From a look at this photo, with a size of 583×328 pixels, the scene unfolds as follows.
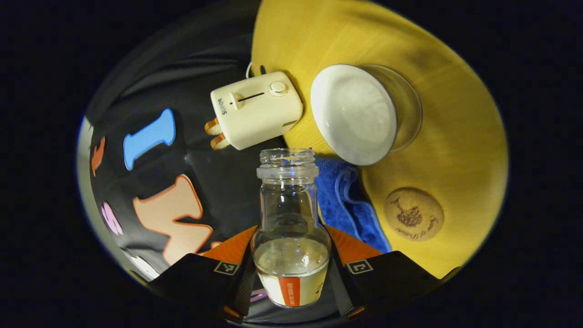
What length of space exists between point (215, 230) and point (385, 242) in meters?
0.46

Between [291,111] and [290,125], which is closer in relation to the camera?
[291,111]

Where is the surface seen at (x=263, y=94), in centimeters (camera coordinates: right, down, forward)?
(-5.4, -15.8, 24.7)

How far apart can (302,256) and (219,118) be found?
264 mm

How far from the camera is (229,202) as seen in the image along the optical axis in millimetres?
394

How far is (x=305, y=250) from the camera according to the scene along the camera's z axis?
0.259 ft

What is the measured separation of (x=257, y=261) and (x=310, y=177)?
7.7 centimetres

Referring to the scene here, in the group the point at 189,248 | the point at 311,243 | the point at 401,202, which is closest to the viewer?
the point at 311,243

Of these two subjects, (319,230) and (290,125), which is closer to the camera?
(319,230)

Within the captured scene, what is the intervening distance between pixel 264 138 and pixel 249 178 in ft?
0.50

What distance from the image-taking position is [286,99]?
10.29 inches

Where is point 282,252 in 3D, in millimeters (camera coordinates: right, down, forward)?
(-6, 63, 79)

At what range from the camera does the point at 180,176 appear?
0.35 metres

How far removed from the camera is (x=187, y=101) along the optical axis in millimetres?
345

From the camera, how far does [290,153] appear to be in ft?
0.29

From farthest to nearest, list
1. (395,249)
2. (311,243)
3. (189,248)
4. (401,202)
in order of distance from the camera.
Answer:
1. (189,248)
2. (395,249)
3. (401,202)
4. (311,243)

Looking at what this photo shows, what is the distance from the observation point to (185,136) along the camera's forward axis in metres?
0.37

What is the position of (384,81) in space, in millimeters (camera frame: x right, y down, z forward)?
(98, -102, 106)

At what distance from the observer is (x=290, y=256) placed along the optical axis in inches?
3.01

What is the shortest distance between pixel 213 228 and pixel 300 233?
1.350 ft

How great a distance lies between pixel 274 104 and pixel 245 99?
5.8cm

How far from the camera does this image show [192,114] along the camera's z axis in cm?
36.9

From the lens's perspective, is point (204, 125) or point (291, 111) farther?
point (204, 125)
